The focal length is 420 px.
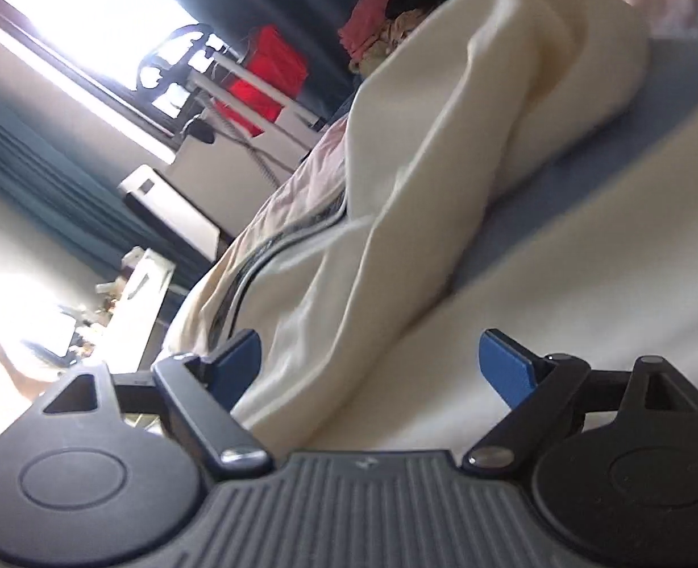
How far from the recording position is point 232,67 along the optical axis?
3.396 ft

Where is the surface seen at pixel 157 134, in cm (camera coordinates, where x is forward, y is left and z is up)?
(169.7, 88.2, 65.2)

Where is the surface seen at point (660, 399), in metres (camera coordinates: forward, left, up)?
(0.073, -0.068, -0.028)

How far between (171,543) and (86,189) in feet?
6.745

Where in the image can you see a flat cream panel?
(618, 281)

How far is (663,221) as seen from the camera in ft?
0.471

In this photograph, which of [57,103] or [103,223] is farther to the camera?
[103,223]

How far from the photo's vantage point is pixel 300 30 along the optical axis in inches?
49.78

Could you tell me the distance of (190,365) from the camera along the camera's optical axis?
0.096m

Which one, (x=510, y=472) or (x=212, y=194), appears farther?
(x=212, y=194)

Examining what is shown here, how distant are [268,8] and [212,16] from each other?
204mm

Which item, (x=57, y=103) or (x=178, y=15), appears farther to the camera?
(x=57, y=103)

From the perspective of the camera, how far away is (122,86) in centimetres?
152.2

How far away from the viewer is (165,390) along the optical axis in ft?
0.265

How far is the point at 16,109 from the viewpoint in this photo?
1415 mm

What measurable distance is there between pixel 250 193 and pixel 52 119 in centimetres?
104.9

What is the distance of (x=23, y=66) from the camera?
1.311m

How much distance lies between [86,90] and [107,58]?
176 millimetres
